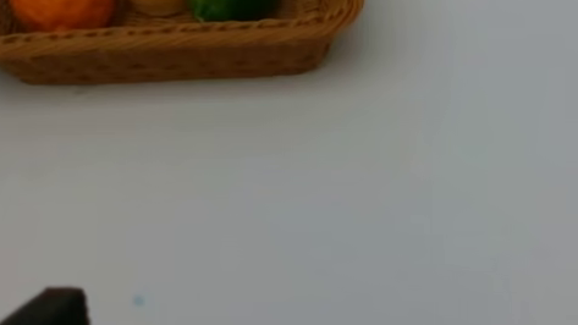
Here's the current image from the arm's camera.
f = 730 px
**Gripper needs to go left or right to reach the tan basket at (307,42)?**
Left

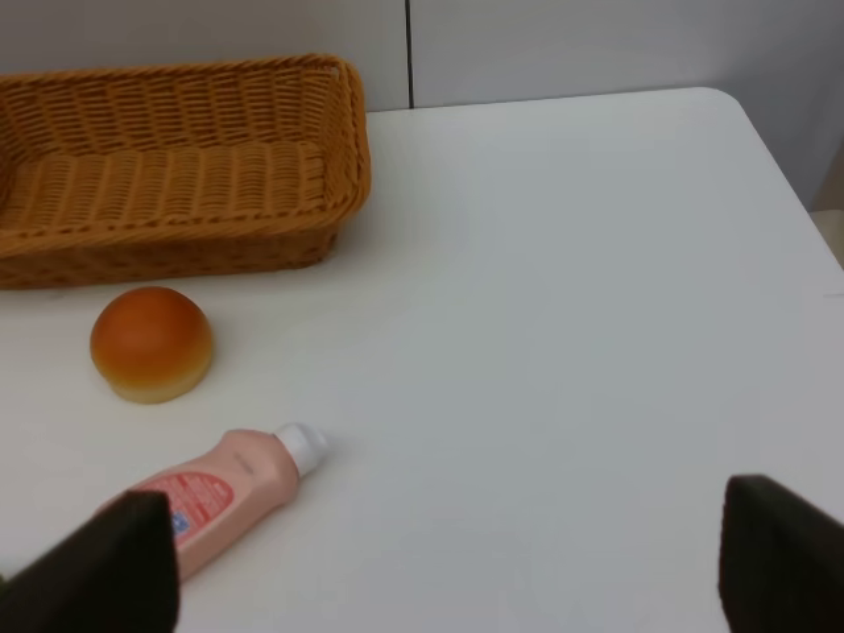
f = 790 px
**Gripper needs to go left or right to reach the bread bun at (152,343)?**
Left

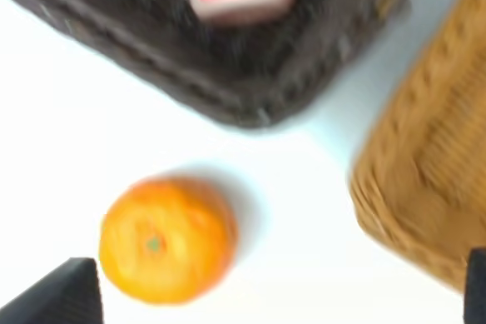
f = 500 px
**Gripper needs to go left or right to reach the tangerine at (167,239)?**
Left

